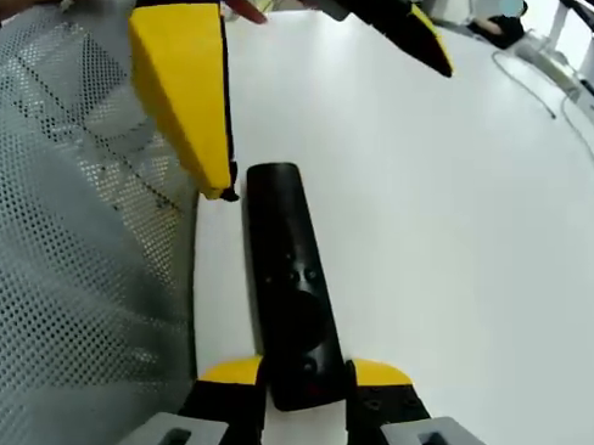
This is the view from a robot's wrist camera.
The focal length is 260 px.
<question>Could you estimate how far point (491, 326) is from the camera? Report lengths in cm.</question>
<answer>Approximately 12.2 cm.</answer>
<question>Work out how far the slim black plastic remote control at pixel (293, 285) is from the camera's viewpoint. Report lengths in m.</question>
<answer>0.124 m from the camera.</answer>
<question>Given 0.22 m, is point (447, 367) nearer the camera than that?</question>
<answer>Yes</answer>
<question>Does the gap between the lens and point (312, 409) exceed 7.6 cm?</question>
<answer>Yes</answer>
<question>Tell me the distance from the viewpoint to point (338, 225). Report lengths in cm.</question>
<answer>Maybe 16.4 cm.</answer>
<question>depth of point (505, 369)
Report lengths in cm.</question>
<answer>10.5 cm from the camera.</answer>
